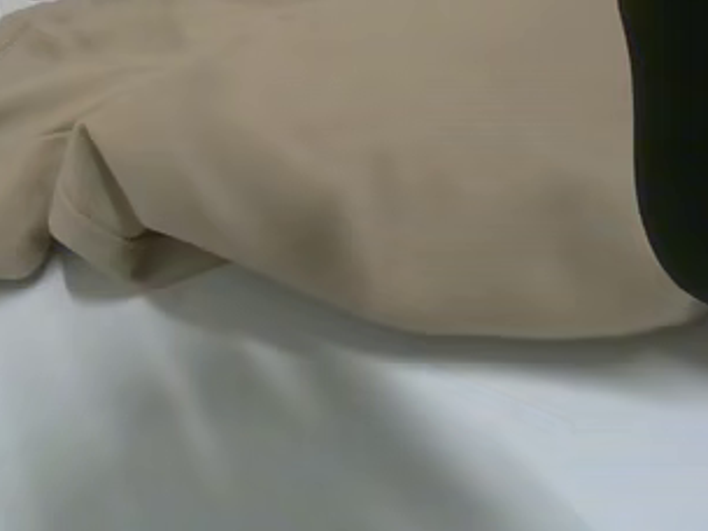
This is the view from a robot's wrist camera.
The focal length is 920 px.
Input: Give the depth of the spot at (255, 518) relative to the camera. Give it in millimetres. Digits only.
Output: 197
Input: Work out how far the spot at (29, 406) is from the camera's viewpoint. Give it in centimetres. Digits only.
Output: 24.5
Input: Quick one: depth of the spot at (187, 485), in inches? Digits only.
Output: 8.2
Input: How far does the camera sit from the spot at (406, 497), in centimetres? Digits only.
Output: 19.4
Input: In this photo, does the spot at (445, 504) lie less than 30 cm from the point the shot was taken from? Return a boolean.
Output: True
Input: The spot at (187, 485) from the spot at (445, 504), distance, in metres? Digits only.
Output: 0.059
